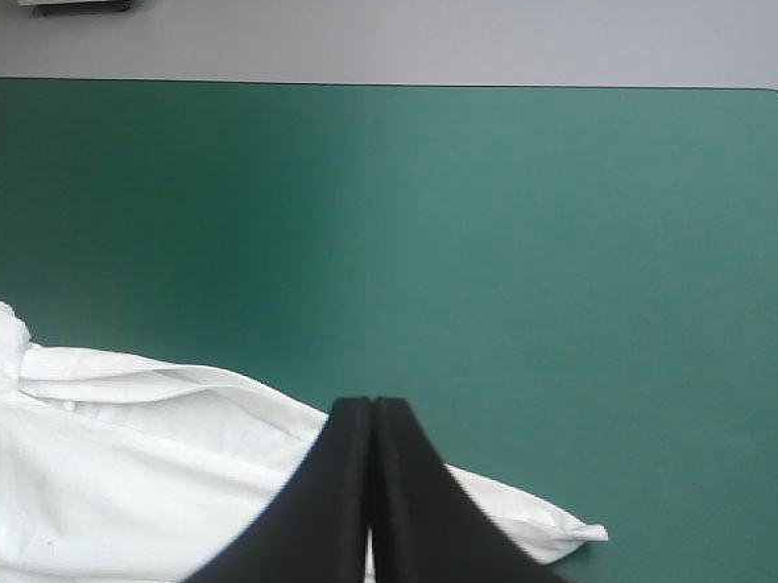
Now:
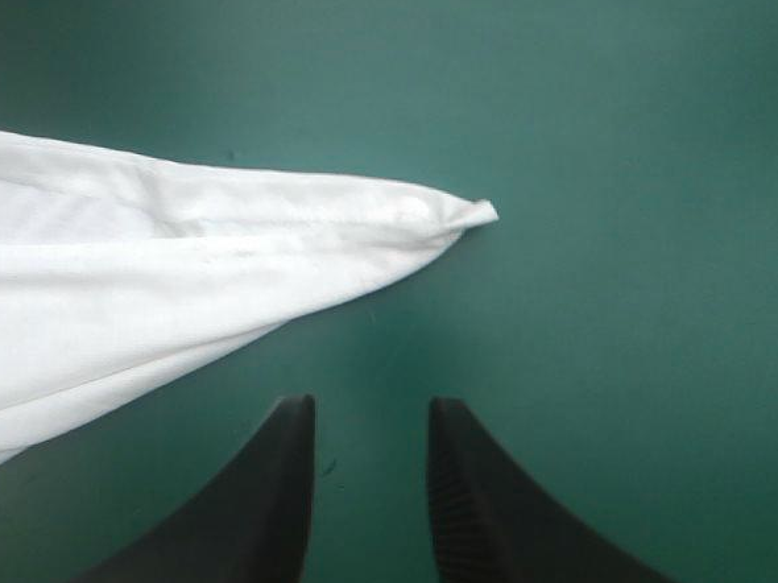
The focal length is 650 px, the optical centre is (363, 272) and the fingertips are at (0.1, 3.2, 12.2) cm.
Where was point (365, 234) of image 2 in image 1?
[505, 526]
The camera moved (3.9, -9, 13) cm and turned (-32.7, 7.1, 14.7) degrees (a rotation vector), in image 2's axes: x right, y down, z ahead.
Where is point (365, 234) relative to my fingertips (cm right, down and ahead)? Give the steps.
Same point in image 1: (505, 526)
Lens distortion: small
Without the rotation = (505, 526) rotated by (32.7, -7.1, -14.7) degrees = (427, 112)
Parallax in y = 112 − 234 = -122 px
Pixels from centre = 112 − 272 = -160 px
Depth = (focal length × move down − pixels from centre × move ahead) / parallax = (650 × (-9) − (-160) × 13) / (-122) = (-5850 − (-2080)) / (-122) = -3770 / (-122) = 30.9 cm
Right of the camera = (x − centre x) × depth / focal length = (365 − 363) × 30.9 / 650 = 0.1 cm
Down from the camera = (y − centre y) × depth / focal length = (234 − 272) × 30.9 / 650 = -1.8 cm
From the fingertips = (right, down, depth) − fingertips = (0.1, -1.8, 30.9) − (0.1, 3.2, 12.2) = (0.0, -5.0, 18.7) cm
Between the fingers? no
